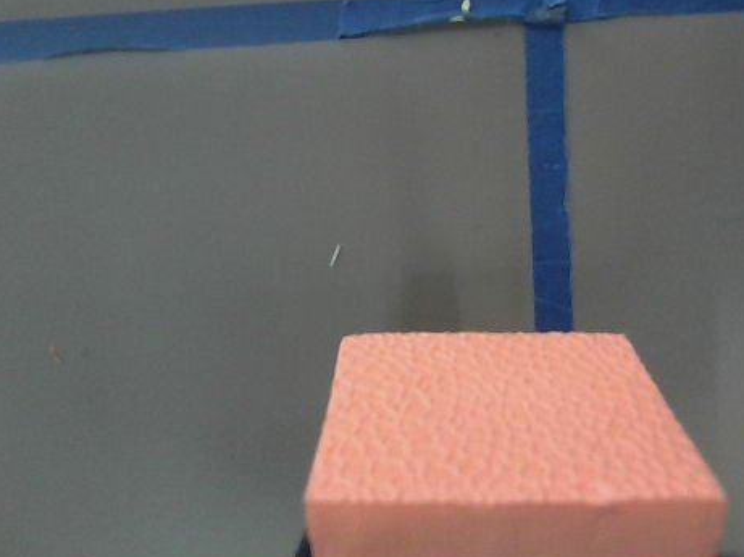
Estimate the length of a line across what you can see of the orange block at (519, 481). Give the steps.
Actual size ≈ 6.2 cm
Endpoints: (309, 481), (717, 481)
Size in pixels = 717 − 309 = 408 px
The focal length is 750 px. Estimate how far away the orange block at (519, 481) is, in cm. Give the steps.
Distance = focal length × actual size ÷ size in pixels = 750 × 6.2 ÷ 408 = 11.4 cm
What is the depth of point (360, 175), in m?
0.188
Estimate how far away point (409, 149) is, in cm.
18.8
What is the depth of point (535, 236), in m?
0.190
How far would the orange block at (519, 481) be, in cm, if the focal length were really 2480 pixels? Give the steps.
Distance = focal length × actual size ÷ size in pixels = 2480 × 6.2 ÷ 408 = 37.7 cm
